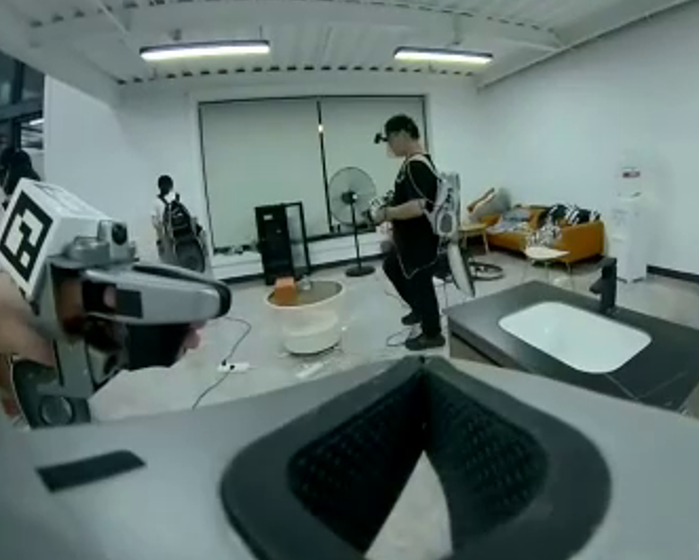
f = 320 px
[request] Seen from the camera, which is farther off, the point at (157, 345) or the point at (250, 197)?
[reply] the point at (250, 197)
[request] what is distance of the point at (600, 235) to the camera
Report lengths in centimetres.
[reply] 300 cm
[request] i need the depth for the point at (180, 11)
Report lengths in centimetres.
[reply] 205 cm
[request] From the camera's point of view, is the point at (324, 165) more than 1000 cm away?
[reply] no
